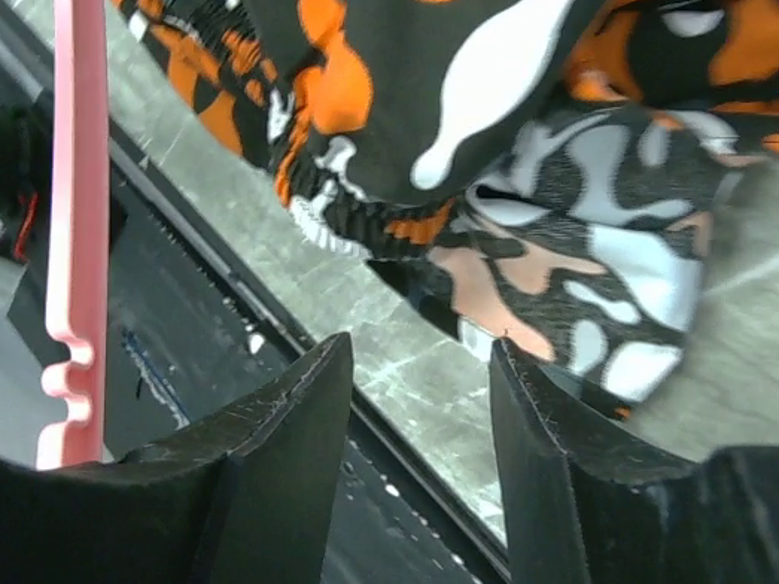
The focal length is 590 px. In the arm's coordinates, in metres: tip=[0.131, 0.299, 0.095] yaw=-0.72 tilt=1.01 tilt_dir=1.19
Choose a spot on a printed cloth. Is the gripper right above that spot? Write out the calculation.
Printed cloth: pixel (508, 113)
Where the gripper would land: (529, 337)
Offset right in the image ≈ 0.032 m, after correcting for the viewing angle (in raw pixels, the point is left of the landing spot)
Offset up in the image ≈ 0.052 m
Image right, in the arm's axes = (cos(yaw), sin(yaw)) = (cos(-0.72), sin(-0.72)) = (0.752, -0.659)
Image up, in the arm's axes = (-sin(yaw), cos(yaw)) = (0.659, 0.752)
Move = offset right × image right + offset up × image up = 0.032 × (0.752, -0.659) + 0.052 × (0.659, 0.752) = (0.058, 0.018) m
Target = tip + move = (0.131, 0.299) + (0.058, 0.018) = (0.189, 0.317) m
Length of the move = √(0.058² + 0.018²) = 0.061 m
Lined up (within 0.02 m)? 0.061 ≥ 0.02, so no
